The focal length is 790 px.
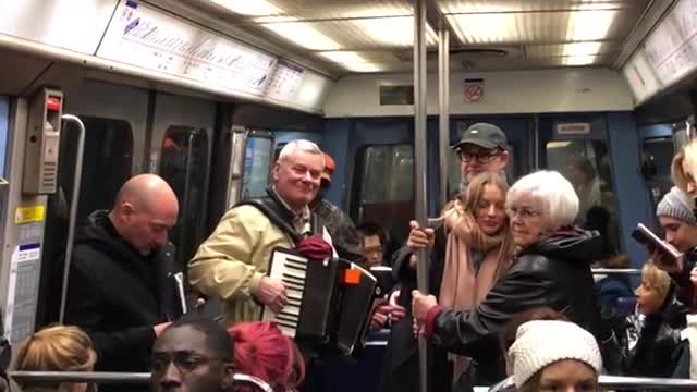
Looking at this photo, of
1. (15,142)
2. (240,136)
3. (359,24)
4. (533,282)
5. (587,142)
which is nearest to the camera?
(533,282)

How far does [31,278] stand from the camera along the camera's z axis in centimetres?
331

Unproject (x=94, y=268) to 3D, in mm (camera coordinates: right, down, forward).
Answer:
(-873, 249, 2711)

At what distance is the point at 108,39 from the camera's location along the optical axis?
3277 mm

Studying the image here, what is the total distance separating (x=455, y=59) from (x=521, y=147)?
3.97 ft

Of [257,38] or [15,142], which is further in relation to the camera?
[257,38]

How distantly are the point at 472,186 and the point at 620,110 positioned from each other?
3.90 m

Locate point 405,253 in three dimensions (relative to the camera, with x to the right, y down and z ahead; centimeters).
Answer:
(25, 25, 342)

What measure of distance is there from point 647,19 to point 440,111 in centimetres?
146

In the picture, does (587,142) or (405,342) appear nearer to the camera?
(405,342)

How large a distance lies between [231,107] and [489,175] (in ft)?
8.76

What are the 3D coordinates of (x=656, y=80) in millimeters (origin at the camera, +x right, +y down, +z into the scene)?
(1956, -737, 5020)

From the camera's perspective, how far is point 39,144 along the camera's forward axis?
10.3ft

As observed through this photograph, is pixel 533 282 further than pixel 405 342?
No

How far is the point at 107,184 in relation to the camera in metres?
4.04

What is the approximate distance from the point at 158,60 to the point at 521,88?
3580 mm

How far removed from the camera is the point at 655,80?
5.05 meters

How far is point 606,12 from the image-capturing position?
13.6 ft

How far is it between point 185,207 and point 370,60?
180 cm

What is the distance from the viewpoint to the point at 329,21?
4266 millimetres

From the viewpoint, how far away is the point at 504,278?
250 centimetres

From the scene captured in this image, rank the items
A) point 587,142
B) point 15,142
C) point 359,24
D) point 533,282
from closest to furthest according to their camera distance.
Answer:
1. point 533,282
2. point 15,142
3. point 359,24
4. point 587,142

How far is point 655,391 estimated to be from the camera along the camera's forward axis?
2.04 metres
